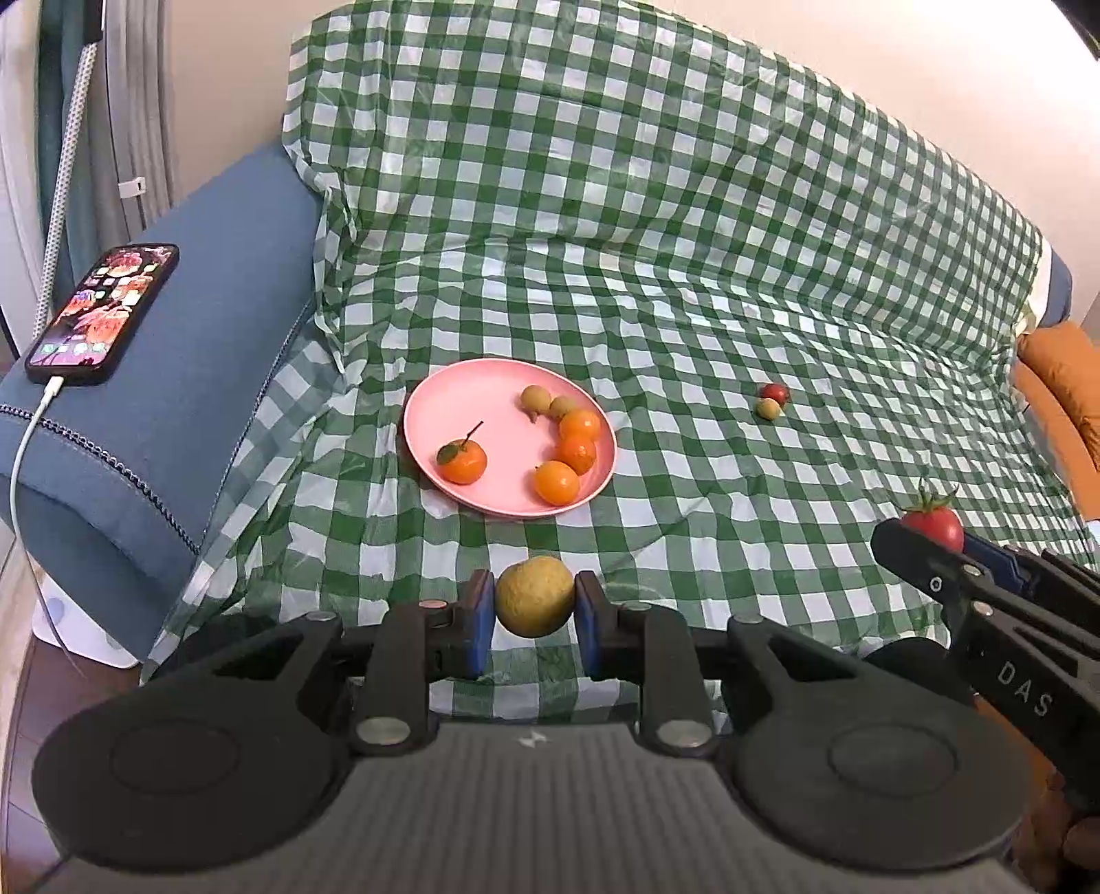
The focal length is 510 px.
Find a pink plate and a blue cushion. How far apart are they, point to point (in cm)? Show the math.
Pink plate: pixel (467, 393), depth ≈ 51.1 cm
Blue cushion: pixel (124, 476), depth ≈ 22.5 cm
Offset in the image plane ≈ 18.6 cm
Depth offset = 51.1 − 22.5 = 28.6 cm
Total distance = √(offset in the image plane² + depth offset²) = √(18.6² + 28.6²) = 34.1 cm
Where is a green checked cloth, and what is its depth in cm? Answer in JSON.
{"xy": [628, 200], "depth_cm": 69.3}
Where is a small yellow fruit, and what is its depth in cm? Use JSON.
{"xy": [536, 588], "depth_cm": 13.2}
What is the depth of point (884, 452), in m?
0.61
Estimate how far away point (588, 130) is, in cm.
63.4
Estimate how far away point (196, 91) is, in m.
0.65
